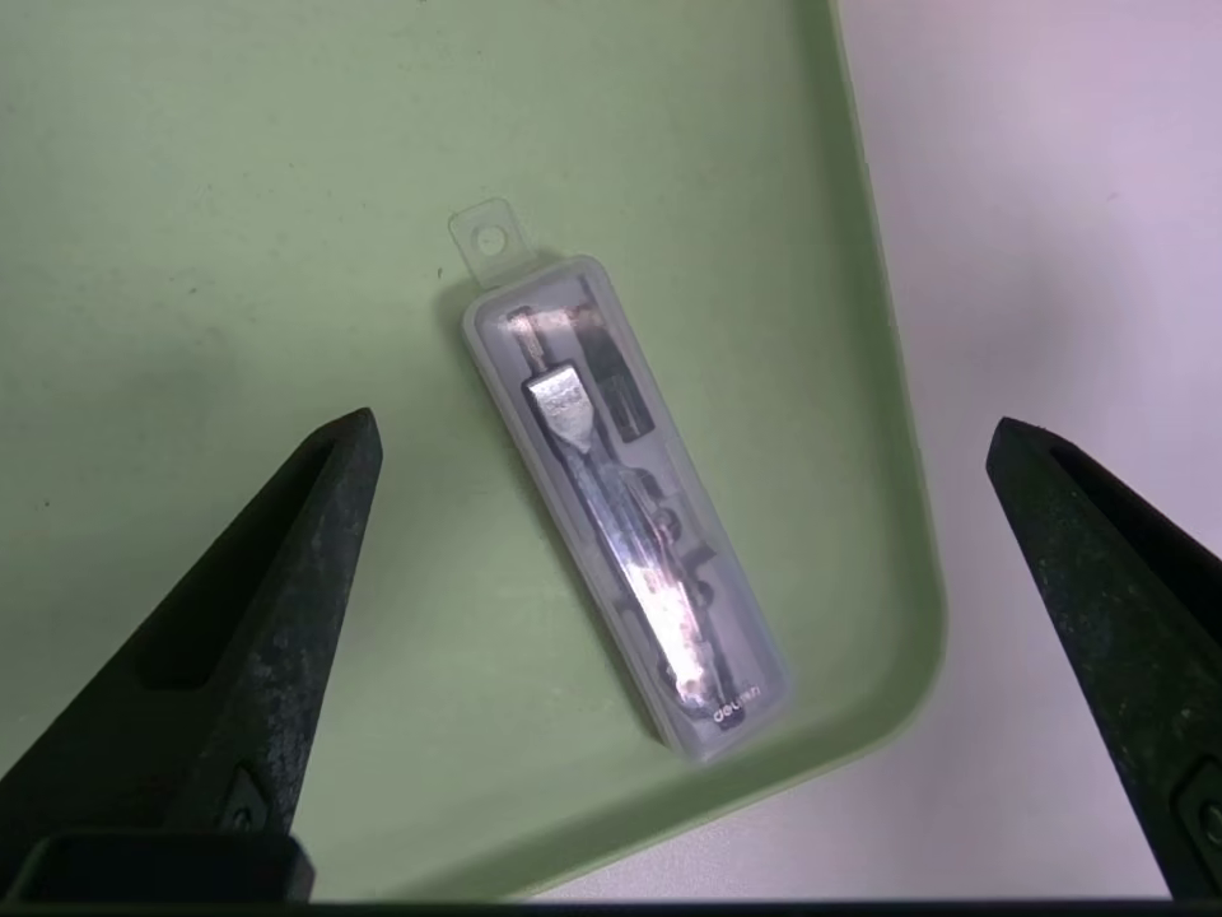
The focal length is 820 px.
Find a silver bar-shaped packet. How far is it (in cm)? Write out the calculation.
Location: (549, 333)
Endpoints: (523, 280), (736, 743)
Apparent size = √((736 − 523)² + (743 − 280)²) = 510 px
Actual size ≈ 12.4 cm
Depth = focal length × actual size ÷ apparent size = 820 × 12.4 ÷ 510 = 19.9 cm
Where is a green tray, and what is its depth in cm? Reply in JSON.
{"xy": [136, 189], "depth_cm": 16.9}
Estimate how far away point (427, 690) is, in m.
0.191
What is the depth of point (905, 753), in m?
0.242
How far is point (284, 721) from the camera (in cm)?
8.3
